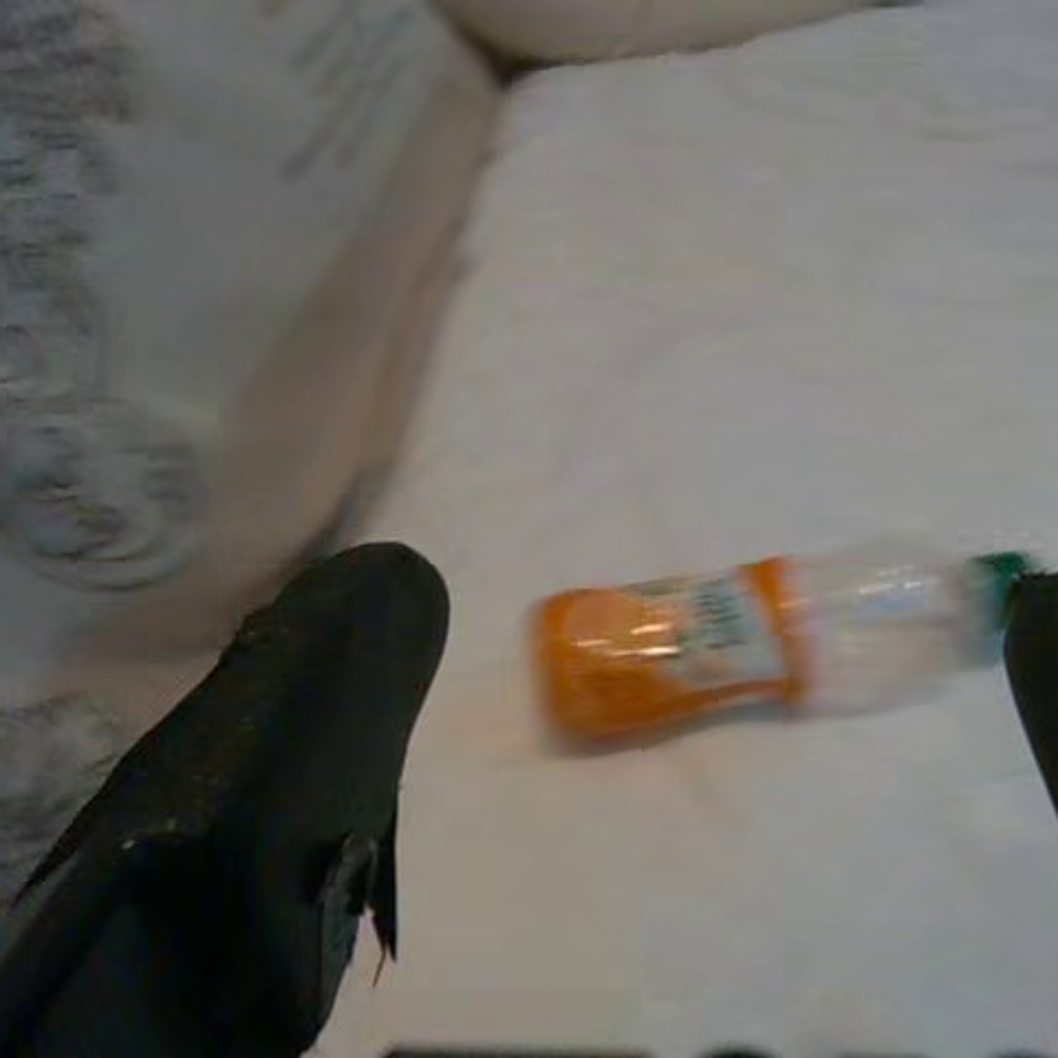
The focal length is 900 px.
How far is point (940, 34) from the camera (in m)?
0.917
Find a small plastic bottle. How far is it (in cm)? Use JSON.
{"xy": [765, 640], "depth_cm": 31.6}
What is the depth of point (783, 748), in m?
0.336
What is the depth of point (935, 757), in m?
0.325
